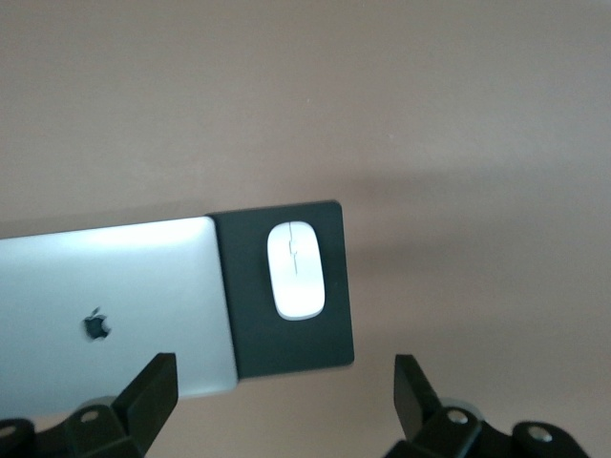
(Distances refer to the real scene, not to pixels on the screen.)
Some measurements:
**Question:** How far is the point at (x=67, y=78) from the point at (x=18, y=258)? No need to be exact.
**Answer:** 0.20 meters

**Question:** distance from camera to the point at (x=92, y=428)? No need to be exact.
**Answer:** 0.10 meters

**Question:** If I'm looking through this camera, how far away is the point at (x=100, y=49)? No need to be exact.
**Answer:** 0.39 meters

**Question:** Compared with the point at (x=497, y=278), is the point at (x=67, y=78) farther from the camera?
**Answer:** No

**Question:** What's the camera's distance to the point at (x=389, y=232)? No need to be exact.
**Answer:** 0.44 meters

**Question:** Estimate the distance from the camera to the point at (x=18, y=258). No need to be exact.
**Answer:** 0.40 meters

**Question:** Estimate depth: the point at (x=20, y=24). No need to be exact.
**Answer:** 0.38 meters

